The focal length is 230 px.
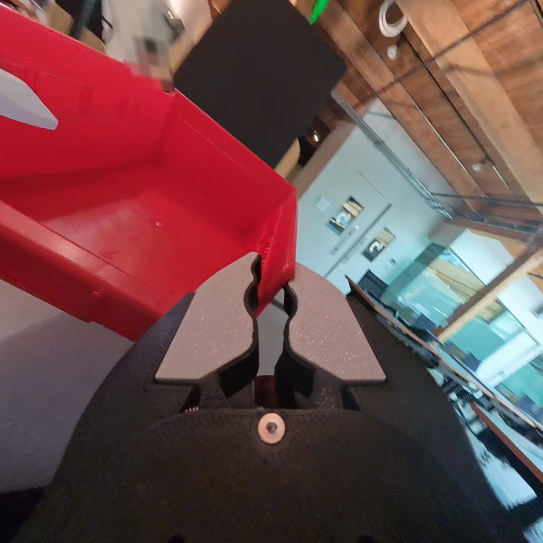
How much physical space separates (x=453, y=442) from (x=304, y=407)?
0.203 meters

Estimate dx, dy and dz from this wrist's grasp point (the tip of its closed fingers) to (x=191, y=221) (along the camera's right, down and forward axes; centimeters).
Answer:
(-10.1, -5.6, 14.4)

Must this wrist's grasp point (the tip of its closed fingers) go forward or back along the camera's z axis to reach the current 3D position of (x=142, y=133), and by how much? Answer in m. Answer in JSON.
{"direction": "forward", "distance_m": 0.132}

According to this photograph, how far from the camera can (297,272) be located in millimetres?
111

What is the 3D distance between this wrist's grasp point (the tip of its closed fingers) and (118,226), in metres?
0.155

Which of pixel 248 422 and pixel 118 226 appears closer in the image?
pixel 248 422

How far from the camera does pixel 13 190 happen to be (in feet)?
0.547

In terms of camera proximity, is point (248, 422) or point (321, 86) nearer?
point (248, 422)

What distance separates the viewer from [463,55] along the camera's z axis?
2.428 meters

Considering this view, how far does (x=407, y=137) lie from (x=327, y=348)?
562.6cm

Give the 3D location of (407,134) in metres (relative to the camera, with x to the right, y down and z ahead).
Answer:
(2.580, -2.601, 4.316)

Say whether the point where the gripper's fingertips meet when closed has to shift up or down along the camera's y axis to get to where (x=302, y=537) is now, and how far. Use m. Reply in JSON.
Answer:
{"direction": "down", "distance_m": 0.051}

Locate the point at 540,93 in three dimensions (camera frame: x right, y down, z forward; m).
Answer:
(2.820, -1.870, 2.392)

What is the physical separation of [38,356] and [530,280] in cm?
756.3

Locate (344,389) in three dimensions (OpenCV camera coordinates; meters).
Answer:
(0.020, 0.032, 0.062)

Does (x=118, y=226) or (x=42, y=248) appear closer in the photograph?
(x=42, y=248)

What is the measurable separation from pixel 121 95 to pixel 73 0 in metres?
1.940

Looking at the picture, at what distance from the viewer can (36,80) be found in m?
0.155

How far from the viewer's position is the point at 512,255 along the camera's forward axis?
4.760 meters

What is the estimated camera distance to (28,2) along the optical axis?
6.667ft

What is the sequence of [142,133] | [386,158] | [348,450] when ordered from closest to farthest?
[348,450]
[142,133]
[386,158]

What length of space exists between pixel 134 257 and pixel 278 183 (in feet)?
0.736

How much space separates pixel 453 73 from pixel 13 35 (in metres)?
3.831

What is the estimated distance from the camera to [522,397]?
4542 mm

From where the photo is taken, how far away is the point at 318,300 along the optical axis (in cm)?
9.3

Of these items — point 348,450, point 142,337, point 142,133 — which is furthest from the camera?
point 142,133

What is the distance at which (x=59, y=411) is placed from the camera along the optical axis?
17.5 centimetres
